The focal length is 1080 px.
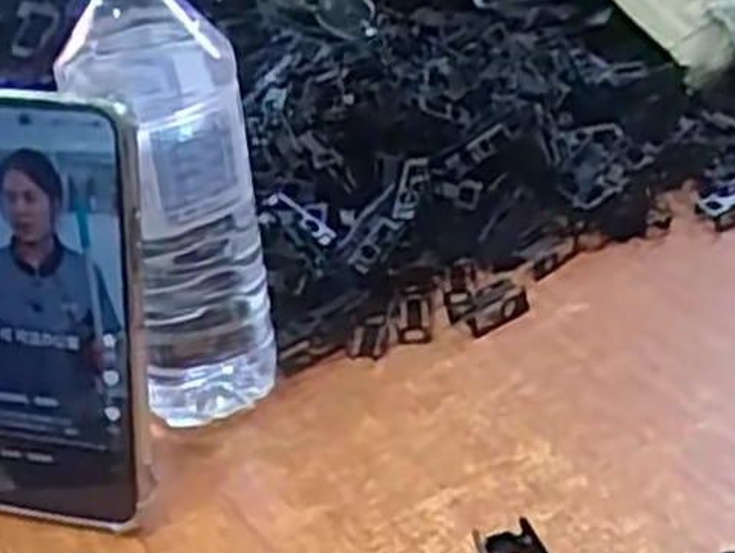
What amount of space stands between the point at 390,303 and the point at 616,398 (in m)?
0.121

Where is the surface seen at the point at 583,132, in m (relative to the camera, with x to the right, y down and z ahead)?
(0.122, -0.081, 0.608)

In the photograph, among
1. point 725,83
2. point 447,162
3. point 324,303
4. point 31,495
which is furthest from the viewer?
point 725,83

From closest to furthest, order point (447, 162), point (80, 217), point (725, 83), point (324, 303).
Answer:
1. point (80, 217)
2. point (324, 303)
3. point (447, 162)
4. point (725, 83)

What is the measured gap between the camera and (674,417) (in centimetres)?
46.3

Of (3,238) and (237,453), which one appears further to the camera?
(237,453)

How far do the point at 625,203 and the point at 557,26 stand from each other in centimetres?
18.9

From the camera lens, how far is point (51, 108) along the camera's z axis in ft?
1.256

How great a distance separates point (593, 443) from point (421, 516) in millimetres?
82

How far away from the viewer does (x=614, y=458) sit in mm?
445

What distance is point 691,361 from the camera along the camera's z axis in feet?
1.617

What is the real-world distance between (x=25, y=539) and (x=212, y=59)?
7.98 inches

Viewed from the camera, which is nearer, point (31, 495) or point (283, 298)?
point (31, 495)

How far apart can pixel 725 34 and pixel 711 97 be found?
0.049 metres

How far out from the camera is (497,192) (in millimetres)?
573

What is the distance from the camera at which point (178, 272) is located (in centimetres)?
44.1

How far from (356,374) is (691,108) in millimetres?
291

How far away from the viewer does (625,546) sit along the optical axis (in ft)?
1.335

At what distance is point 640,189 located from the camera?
58.4 centimetres

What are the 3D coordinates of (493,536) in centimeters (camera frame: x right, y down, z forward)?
(4.7, 9.7, 40.6)

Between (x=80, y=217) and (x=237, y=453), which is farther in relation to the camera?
(x=237, y=453)

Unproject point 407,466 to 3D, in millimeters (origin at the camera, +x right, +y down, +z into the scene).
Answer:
(17, 78, 450)

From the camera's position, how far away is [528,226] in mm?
573
